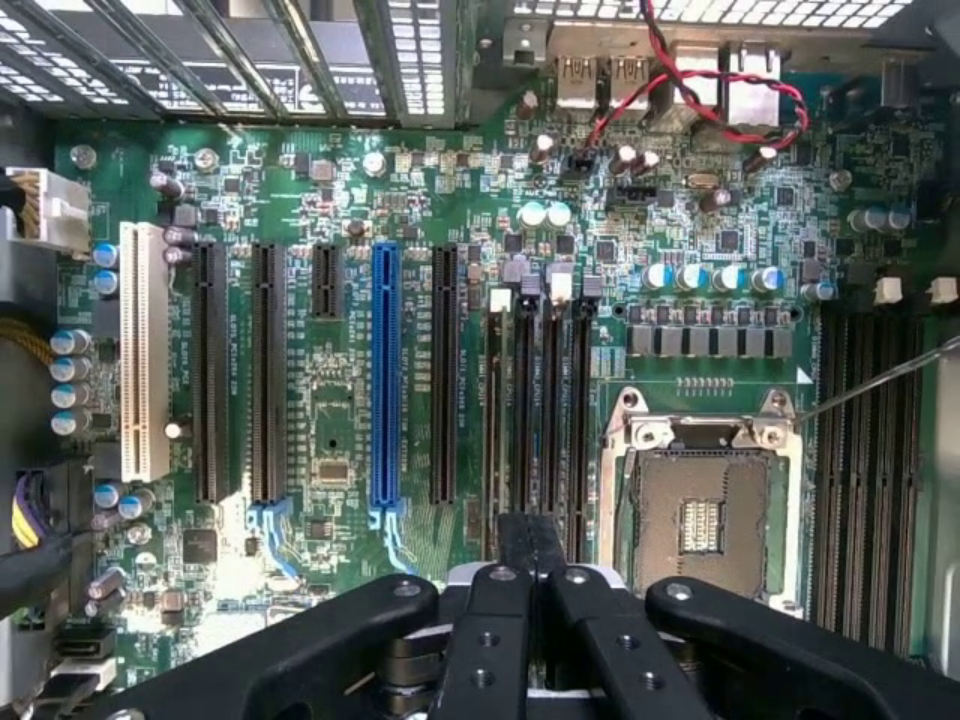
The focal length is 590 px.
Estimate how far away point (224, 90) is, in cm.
20.6
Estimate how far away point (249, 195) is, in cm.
20.7
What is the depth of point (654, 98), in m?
0.199
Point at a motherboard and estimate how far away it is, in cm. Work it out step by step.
Pixel: (375, 341)
Endpoints: (60, 407), (821, 346)
Span in pixels = sqrt((821 - 60)**2 + (407 - 346)**2) = 763 px
True span ~ 27.2 cm
Depth = focal length * true span / span in pixels = 590 * 27.2 / 763 = 21.0 cm
